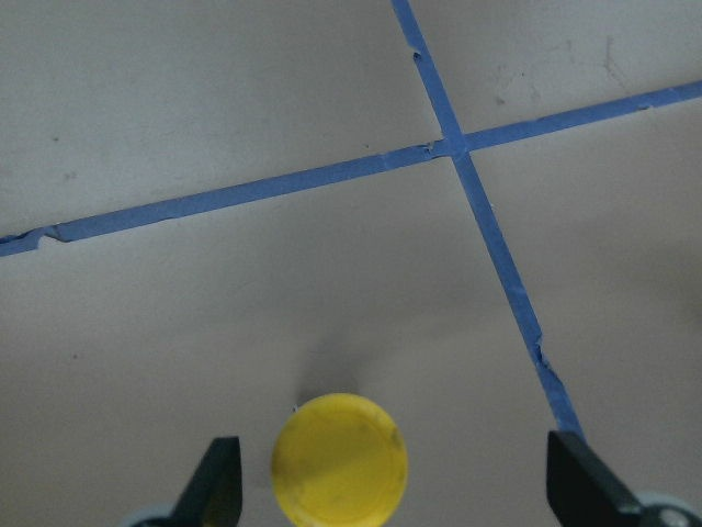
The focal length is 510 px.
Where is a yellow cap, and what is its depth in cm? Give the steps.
Location: (340, 455)
Edges: (272, 460), (406, 460)
Span in pixels = 406 - 272 = 134 px
Physical span: about 4.5 cm
Depth = focal length * physical span / span in pixels = 510 * 4.5 / 134 = 17.1 cm
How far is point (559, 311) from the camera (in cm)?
24.5
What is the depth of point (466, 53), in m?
0.287
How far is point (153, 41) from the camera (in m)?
0.272
